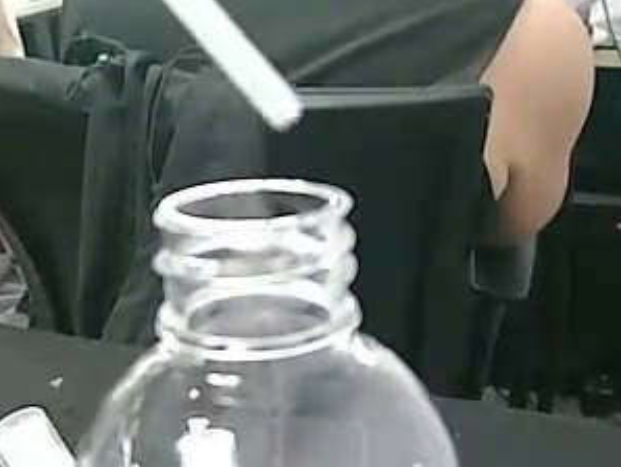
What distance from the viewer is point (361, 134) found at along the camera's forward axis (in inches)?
25.94

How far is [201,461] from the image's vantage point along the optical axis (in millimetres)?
103

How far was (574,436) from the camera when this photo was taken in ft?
1.564

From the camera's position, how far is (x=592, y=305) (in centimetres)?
188.2

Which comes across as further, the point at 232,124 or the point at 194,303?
the point at 232,124

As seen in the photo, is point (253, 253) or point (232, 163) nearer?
point (253, 253)

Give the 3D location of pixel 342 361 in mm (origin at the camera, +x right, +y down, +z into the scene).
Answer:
(4, 14, 106)

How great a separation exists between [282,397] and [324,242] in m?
0.018

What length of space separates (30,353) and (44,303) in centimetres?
22.7

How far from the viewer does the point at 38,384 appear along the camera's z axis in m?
0.576

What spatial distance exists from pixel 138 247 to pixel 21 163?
0.133 m

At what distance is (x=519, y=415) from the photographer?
49.9 centimetres

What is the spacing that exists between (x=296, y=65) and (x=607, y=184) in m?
1.261

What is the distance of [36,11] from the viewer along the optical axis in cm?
183.3

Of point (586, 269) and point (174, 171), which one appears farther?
point (586, 269)

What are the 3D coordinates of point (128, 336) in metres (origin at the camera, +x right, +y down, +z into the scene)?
(-0.129, 0.073, 0.666)

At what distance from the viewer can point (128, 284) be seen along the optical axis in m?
0.675
